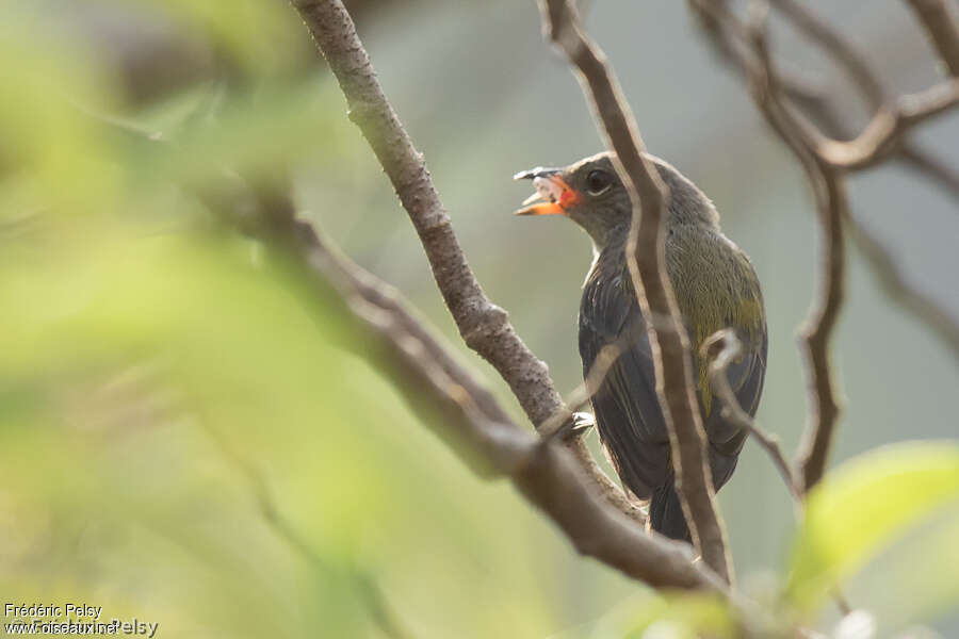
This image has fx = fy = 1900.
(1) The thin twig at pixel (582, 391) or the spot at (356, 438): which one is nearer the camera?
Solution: The spot at (356, 438)
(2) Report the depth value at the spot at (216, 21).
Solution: 351 millimeters
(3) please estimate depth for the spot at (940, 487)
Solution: 342 millimeters
